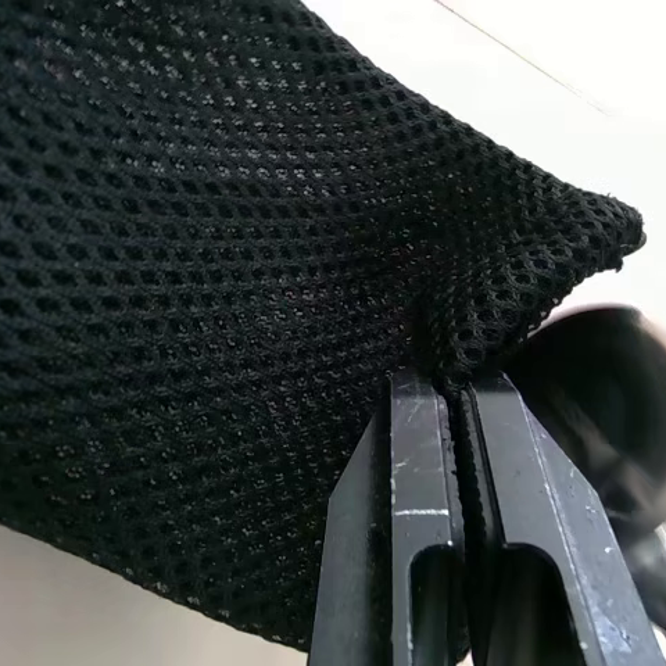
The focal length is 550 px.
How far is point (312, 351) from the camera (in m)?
0.10
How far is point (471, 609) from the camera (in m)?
0.06
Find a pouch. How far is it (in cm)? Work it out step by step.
Pixel: (221, 278)
Opposite edges: (34, 536), (343, 39)
Size in the image = √((343 − 34)² + (536 − 39)²) = 585 px
Physical size ≈ 9.8 cm
Depth = focal length × physical size ÷ size in the image = 550 × 9.8 ÷ 585 = 9.2 cm
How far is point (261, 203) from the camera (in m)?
0.10
